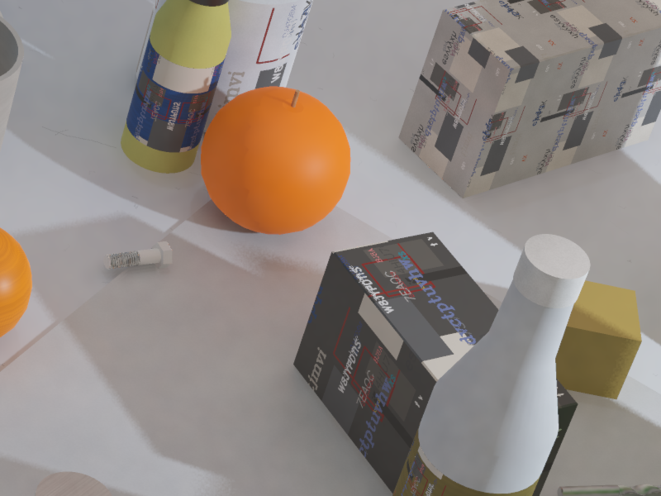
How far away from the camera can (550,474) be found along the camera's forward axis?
61.25 inches

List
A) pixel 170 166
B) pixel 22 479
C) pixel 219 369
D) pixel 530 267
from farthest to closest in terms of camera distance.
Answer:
pixel 170 166, pixel 219 369, pixel 22 479, pixel 530 267

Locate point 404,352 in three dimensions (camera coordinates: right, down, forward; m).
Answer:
(0.037, 0.052, 1.483)

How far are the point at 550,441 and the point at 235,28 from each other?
0.399m

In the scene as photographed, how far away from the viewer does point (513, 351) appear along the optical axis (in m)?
1.324

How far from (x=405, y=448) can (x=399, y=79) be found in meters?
0.367

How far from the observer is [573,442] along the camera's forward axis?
1.581m

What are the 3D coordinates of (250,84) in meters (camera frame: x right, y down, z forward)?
(-0.045, -0.092, 1.687)

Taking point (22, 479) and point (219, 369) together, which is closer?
point (22, 479)

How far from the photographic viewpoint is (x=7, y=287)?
148.5 centimetres

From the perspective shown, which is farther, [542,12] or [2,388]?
[542,12]

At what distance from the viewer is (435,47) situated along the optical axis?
171.2 cm

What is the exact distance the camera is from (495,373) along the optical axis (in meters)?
1.331

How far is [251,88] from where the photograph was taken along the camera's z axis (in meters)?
1.689

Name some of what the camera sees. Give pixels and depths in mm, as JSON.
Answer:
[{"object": "bolt", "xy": [141, 257], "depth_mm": 1591}, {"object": "bottle", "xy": [501, 388], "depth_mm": 1331}]

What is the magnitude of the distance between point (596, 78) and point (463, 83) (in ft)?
0.281

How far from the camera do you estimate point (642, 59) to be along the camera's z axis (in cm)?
175.5

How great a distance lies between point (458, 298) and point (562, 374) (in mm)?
115
